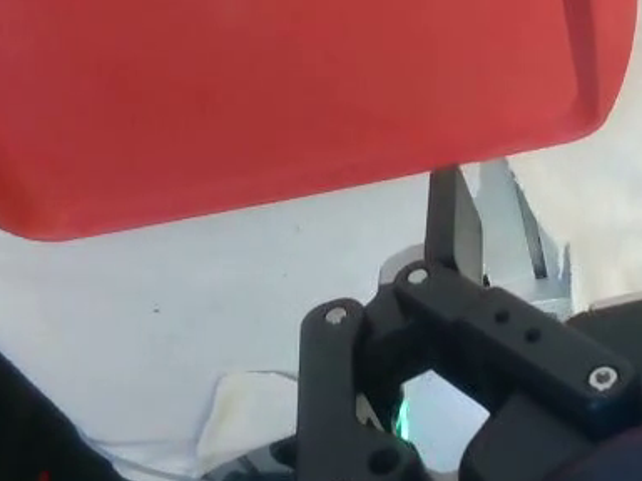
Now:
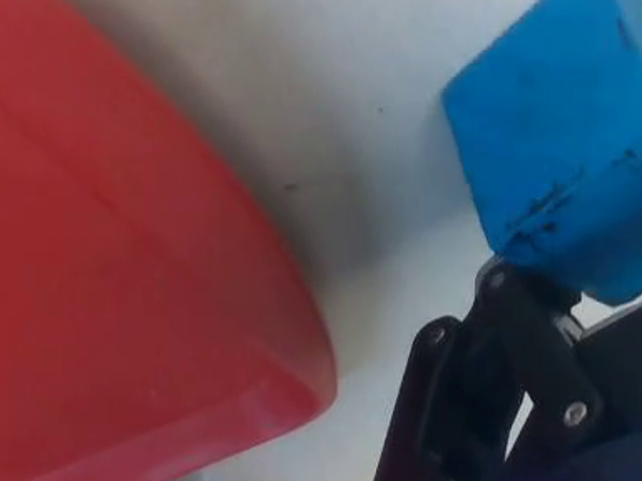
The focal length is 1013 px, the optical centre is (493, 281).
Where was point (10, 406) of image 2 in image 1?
[438, 84]
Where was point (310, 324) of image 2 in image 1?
[624, 52]
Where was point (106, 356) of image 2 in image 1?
[498, 64]
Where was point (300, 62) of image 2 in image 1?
out of view
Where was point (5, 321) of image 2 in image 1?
[468, 24]
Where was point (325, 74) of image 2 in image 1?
out of view
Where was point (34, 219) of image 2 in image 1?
out of view
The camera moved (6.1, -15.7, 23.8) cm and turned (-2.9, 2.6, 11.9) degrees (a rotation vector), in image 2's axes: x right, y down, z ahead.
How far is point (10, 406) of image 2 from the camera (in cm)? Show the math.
In image 1: (438, 84)
Lens distortion: too large to triangulate
Depth by eye ≈ 29.5 cm
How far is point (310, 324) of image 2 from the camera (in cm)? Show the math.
In image 1: (624, 52)
Lens distortion: small
Without the rotation = (624, 52) rotated by (2.9, -2.6, -11.9) degrees = (524, -19)
Shift in y = -19 − 324 = -343 px
Pixels from centre = -19 − 281 = -300 px
Depth = (focal length × move down − pixels from centre × move ahead) ÷ shift = (1013 × (-15.7) − (-300) × 23.8) ÷ (-343) = (-15904.1 − (-7140)) ÷ (-343) = -8764.1 ÷ (-343) = 25.6 cm
